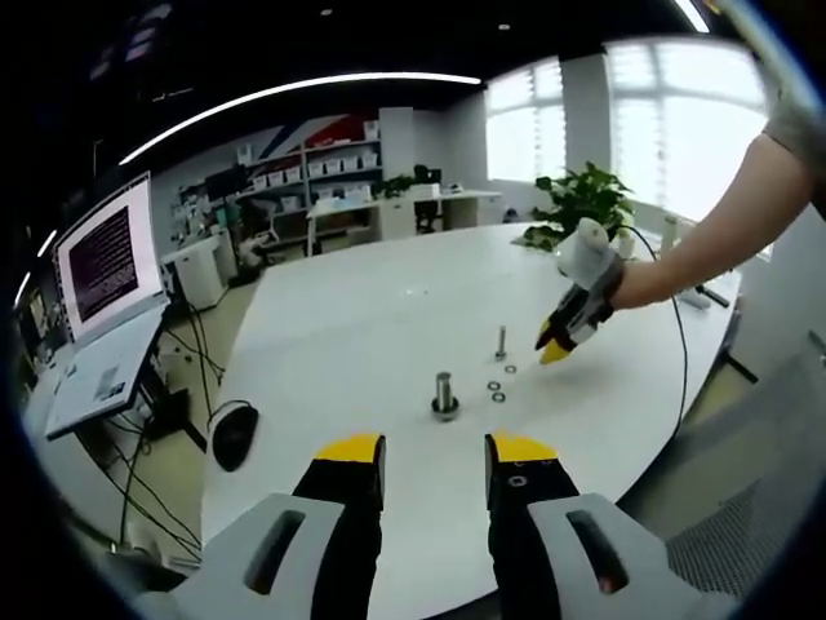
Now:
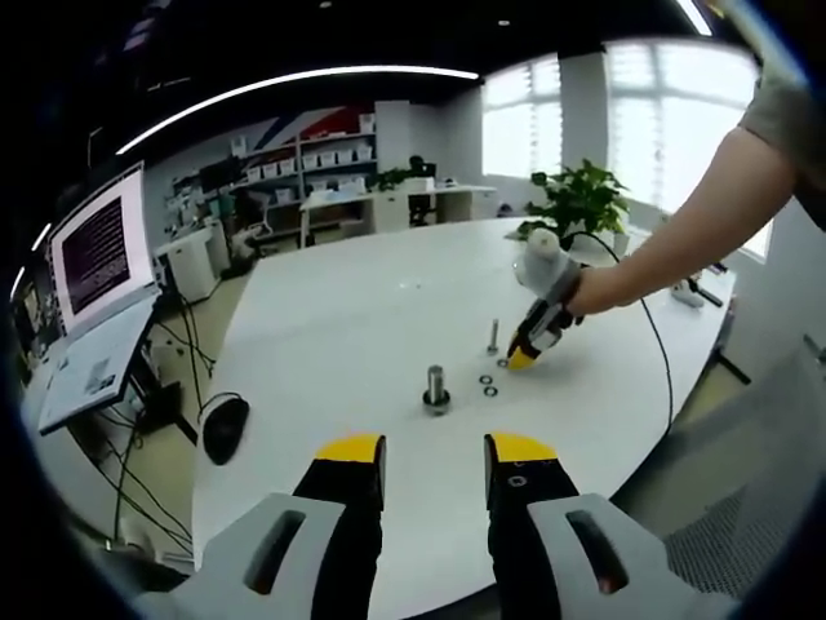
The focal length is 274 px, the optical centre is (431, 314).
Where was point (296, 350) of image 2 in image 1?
[305, 358]
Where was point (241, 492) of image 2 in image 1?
[251, 498]
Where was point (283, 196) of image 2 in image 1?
[289, 204]
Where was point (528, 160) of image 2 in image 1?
[532, 164]
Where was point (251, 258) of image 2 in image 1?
[258, 267]
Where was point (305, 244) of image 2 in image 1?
[312, 252]
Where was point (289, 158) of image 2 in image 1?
[295, 166]
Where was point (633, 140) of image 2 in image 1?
[636, 141]
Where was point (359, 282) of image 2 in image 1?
[367, 290]
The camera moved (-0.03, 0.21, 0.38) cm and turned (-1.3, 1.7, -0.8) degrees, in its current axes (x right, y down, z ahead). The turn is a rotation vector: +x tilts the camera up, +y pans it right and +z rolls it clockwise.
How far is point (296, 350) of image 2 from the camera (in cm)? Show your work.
Match in image 1: (305, 358)
Lens distortion: too large to triangulate
Depth ~ 46.0 cm
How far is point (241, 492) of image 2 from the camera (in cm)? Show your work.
Match in image 1: (251, 498)
Lens distortion: too large to triangulate
Depth ~ 21.5 cm
